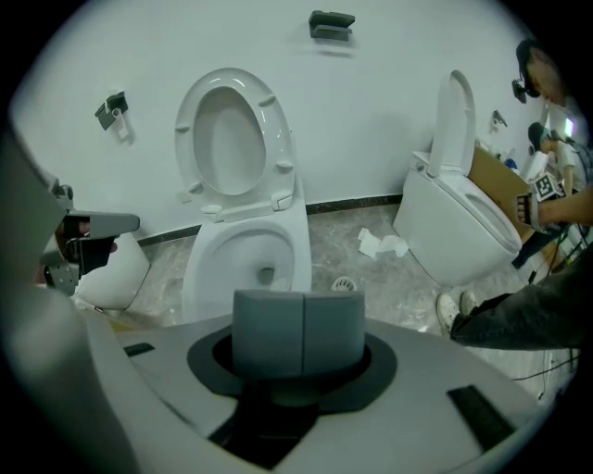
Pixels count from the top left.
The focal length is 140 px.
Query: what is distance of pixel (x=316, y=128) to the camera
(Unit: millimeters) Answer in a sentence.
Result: Its depth is about 585 mm.
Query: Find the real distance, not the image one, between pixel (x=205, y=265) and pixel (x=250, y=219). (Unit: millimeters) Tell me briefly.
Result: ~199 mm
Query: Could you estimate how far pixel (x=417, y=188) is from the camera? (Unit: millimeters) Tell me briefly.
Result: 555 mm or so.
